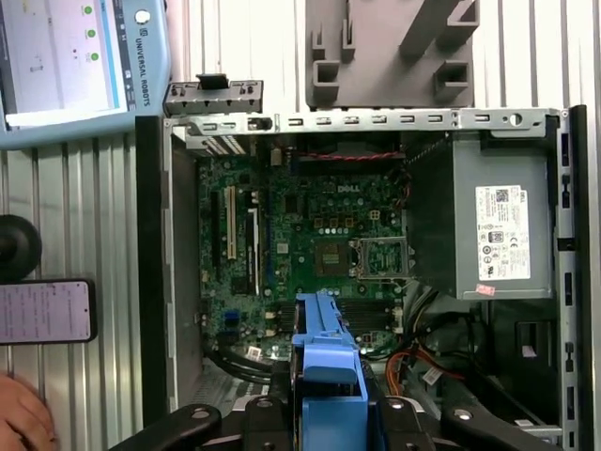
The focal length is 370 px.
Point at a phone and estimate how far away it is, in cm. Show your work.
Position in the image: (40, 310)
Endpoints: (47, 280), (48, 342)
Span in pixels = √((48 − 47)² + (342 − 280)²) = 62 px
True span ≈ 7.7 cm
Depth = focal length × true span ÷ span in pixels = 370 × 7.7 ÷ 62 = 46.0 cm
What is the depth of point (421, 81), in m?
0.456
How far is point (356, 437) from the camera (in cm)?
11.4
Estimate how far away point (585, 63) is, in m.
0.459
